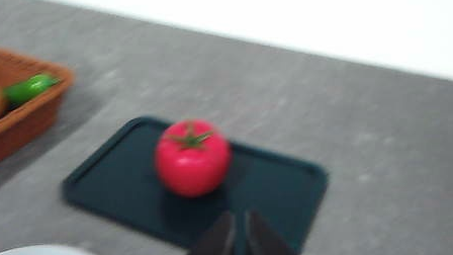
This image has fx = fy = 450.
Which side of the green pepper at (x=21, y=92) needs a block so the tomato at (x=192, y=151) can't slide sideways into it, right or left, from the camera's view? right
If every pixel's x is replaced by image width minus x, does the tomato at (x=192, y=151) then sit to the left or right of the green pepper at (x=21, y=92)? left
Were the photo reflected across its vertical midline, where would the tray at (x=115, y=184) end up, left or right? right
